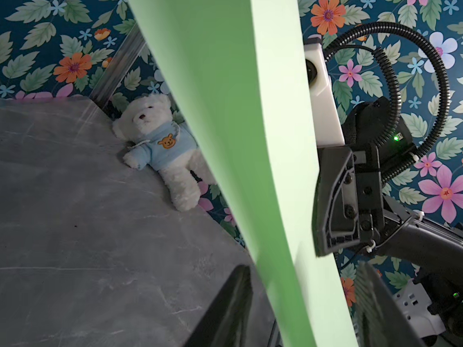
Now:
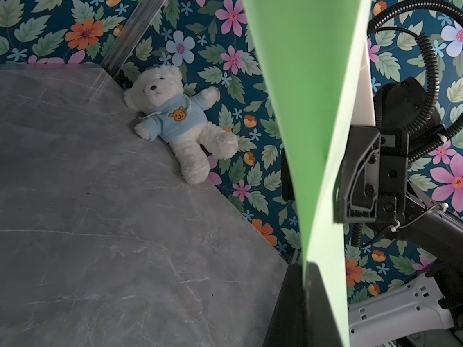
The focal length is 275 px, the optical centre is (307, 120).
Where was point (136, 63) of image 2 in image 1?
[125, 93]
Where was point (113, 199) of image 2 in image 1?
[101, 231]
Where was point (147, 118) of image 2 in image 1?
[136, 147]
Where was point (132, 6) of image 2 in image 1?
[120, 39]
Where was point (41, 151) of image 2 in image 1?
[28, 186]
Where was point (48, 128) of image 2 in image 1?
[35, 163]
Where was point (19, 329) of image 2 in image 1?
out of view
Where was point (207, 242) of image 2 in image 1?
[198, 270]
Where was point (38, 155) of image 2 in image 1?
[24, 190]
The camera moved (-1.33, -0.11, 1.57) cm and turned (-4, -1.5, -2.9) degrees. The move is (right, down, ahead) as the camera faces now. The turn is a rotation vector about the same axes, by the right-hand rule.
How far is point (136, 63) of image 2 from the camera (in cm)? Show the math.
Same point in image 1: (125, 93)
Lens distortion: small
Corrected for the turn = (125, 93) rotated by (4, 1.5, 2.9) degrees = (135, 65)
Shift in y = 65 - 63 = 2 px, too small to triangulate
Depth by eye ≈ 80.0 cm
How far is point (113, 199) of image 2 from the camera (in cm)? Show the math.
Same point in image 1: (101, 231)
Lens distortion: small, but non-square pixels can throw off triangulation
Depth by eye ≈ 52.1 cm
